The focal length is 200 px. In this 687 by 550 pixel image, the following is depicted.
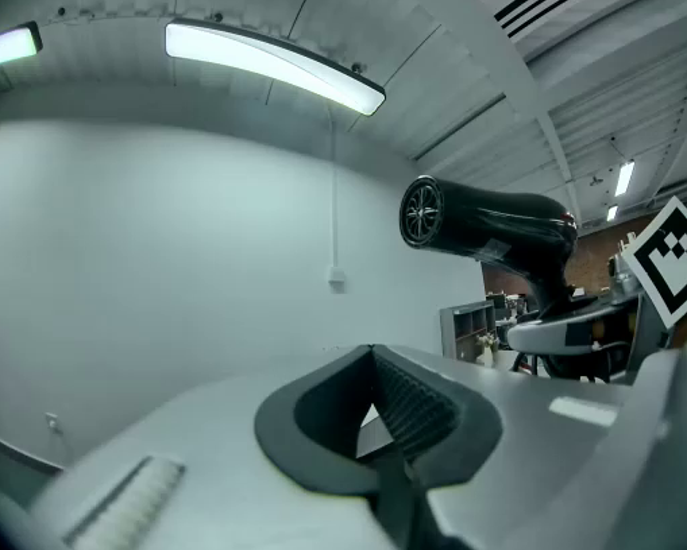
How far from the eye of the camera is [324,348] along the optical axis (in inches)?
46.26

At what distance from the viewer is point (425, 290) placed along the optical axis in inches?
63.91

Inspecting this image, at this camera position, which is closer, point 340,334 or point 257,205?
point 257,205

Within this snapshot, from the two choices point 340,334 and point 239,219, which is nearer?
point 239,219

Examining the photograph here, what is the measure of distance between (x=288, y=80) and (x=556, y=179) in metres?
3.405

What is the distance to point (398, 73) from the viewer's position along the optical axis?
948mm

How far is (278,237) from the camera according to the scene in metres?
1.144

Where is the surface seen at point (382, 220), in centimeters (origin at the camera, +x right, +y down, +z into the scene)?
(30.0, -42.6, 152.1)

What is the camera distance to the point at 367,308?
4.414 ft

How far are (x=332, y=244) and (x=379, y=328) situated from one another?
0.644 metres

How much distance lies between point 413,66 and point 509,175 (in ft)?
6.990

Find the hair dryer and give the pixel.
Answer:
(491, 223)

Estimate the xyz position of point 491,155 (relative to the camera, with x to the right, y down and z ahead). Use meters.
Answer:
(1.676, -1.354, 1.703)

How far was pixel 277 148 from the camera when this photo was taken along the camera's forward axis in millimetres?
1196

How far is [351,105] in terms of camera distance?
907 millimetres

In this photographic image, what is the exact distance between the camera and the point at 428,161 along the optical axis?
5.732ft

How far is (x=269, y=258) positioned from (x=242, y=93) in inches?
47.70

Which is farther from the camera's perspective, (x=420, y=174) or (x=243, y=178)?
(x=420, y=174)
